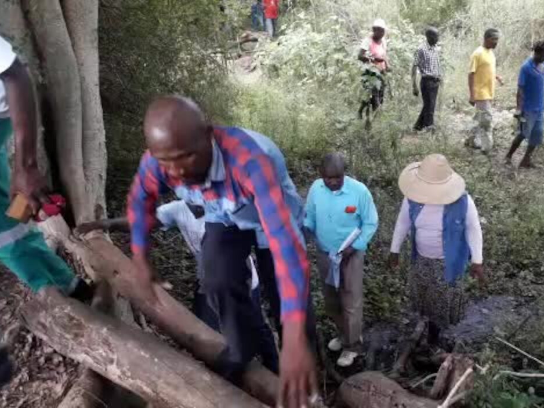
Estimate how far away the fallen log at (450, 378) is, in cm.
288.3
